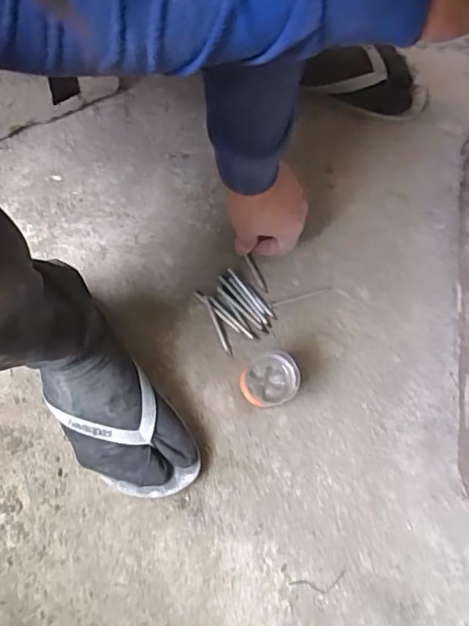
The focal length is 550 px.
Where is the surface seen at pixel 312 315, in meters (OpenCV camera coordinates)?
(0.089, 0.005, 0.644)

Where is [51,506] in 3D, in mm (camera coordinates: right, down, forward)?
(-197, 208, 576)

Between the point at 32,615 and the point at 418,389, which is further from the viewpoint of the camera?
the point at 418,389

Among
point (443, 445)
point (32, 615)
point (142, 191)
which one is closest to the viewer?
point (32, 615)

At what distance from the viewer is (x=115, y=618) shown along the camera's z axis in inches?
21.73

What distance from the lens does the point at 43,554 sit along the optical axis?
1.846 feet

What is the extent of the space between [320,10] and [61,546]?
547mm

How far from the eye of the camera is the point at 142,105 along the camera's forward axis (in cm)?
70.9

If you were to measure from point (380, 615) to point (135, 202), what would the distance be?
53.4 cm

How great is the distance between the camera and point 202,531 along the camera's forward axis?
576mm

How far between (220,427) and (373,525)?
193 mm

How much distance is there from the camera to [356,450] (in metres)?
0.608

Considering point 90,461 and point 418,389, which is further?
point 418,389

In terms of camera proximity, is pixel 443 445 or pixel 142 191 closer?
pixel 443 445

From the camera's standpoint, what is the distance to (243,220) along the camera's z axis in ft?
1.826

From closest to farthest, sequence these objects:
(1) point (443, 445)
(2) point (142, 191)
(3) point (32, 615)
(3) point (32, 615) → (1) point (443, 445) → (2) point (142, 191)

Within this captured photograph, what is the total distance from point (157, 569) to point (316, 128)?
21.68 inches

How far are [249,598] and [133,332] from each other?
31.1 cm

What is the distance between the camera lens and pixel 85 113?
27.44 inches

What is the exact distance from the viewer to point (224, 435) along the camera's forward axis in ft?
1.988

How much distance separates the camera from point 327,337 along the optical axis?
63.9cm

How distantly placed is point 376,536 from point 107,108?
60.0 centimetres

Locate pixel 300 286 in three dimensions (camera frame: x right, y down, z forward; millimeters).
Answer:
(75, -29, 653)
